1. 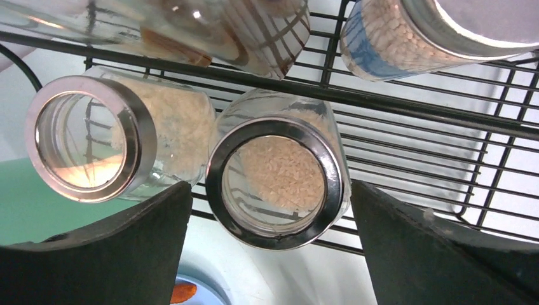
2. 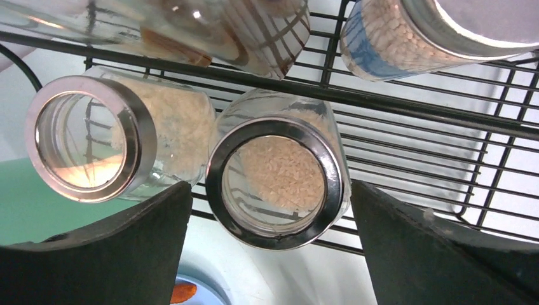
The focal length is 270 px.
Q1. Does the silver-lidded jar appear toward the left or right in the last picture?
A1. Left

